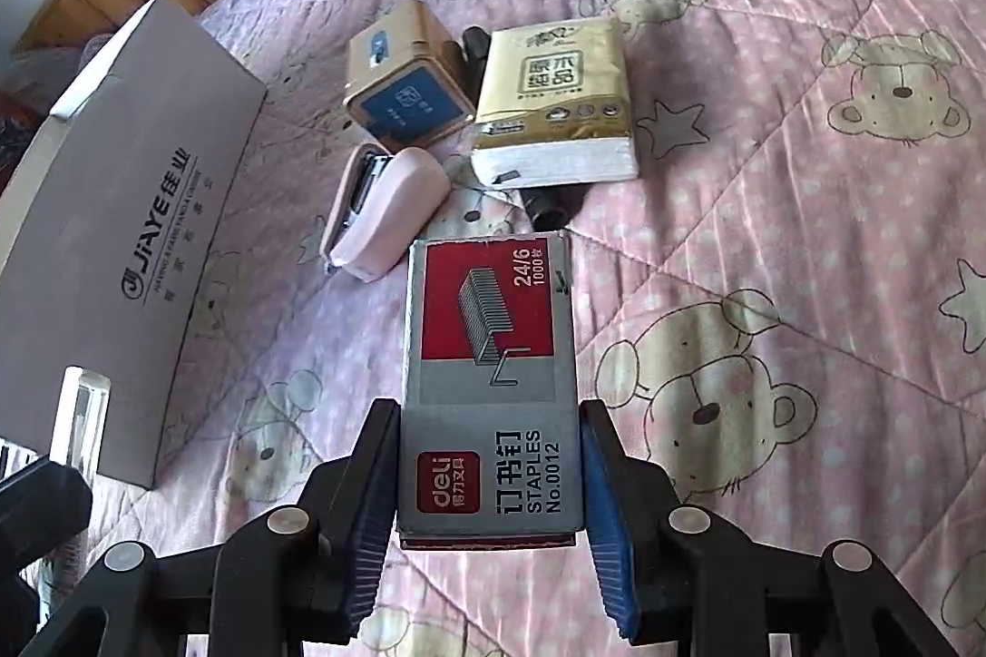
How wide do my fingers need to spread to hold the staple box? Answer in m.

0.037 m

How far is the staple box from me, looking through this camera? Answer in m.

0.117 m

